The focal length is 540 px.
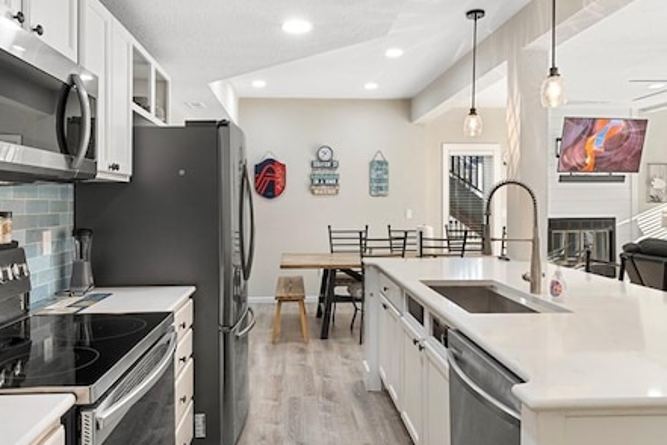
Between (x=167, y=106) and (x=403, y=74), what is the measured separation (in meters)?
3.03

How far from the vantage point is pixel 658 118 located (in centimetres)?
836

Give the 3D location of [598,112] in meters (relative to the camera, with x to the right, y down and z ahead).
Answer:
(3.99, -1.66, 8.24)

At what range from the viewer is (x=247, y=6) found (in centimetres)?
275

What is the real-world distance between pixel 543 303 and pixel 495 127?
5948 millimetres

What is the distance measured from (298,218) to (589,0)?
4658 millimetres

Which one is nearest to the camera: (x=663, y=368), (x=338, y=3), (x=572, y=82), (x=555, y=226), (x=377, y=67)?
(x=663, y=368)

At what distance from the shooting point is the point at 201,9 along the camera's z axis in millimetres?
2768

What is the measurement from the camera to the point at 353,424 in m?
3.19

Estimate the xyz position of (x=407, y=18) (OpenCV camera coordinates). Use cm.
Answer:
(55, -153, 405)

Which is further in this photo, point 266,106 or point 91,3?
point 266,106

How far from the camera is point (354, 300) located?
18.0 ft

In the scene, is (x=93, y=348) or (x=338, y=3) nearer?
(x=93, y=348)

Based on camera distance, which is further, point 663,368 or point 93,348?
point 93,348

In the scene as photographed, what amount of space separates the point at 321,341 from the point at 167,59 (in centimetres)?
290

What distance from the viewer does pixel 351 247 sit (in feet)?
23.2

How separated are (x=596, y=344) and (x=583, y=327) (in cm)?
21

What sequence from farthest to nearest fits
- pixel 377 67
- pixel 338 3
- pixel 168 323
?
pixel 377 67 > pixel 338 3 > pixel 168 323

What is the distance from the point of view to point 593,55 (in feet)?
17.8

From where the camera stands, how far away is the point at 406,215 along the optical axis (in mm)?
7325

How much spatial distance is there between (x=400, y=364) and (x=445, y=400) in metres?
0.86

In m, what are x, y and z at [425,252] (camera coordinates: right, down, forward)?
(1.16, 0.37, 6.84)

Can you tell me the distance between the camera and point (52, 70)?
5.59 feet
